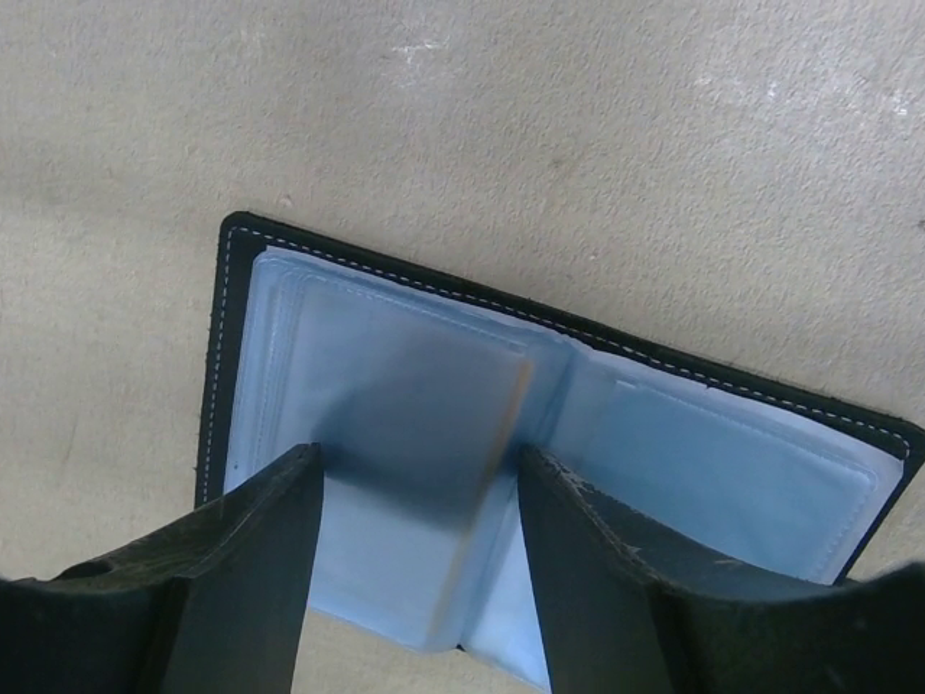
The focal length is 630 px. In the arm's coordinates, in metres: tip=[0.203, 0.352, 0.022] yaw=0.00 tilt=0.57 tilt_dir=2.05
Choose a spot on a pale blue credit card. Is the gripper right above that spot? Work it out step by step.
Pale blue credit card: at (409, 420)
Where the gripper would land: (418, 466)
Offset right in the picture ≈ -0.001 m
Offset up in the picture ≈ 0.012 m
Picture right, in the arm's axes = (cos(yaw), sin(yaw)) = (cos(0.00), sin(0.00)) = (1.000, 0.000)
Picture up, in the arm's axes = (-sin(yaw), cos(yaw)) = (0.000, 1.000)
Move = offset right · picture right + offset up · picture up = -0.001 · (1.000, 0.000) + 0.012 · (0.000, 1.000) = (-0.001, 0.012) m
Target = tip + move = (0.203, 0.352) + (-0.001, 0.012) = (0.202, 0.364) m
Distance to move = √((-0.001)² + 0.012²) = 0.012 m
Lined up (within 0.02 m)? 0.012 < 0.02, so yes
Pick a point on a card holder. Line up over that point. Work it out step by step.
Card holder: at (714, 463)
Where the gripper would land: (418, 466)
Offset right in the picture ≈ 0.064 m
Offset up in the picture ≈ 0.009 m
Picture right, in the arm's axes = (cos(yaw), sin(yaw)) = (cos(0.00), sin(0.00)) = (1.000, 0.000)
Picture up, in the arm's axes = (-sin(yaw), cos(yaw)) = (0.000, 1.000)
Move = offset right · picture right + offset up · picture up = 0.064 · (1.000, 0.000) + 0.009 · (0.000, 1.000) = (0.064, 0.009) m
Target = tip + move = (0.203, 0.352) + (0.064, 0.009) = (0.267, 0.361) m
Distance to move = √(0.064² + 0.009²) = 0.065 m
Already lined up (within 0.02 m)? 0.065 ≥ 0.02, so no
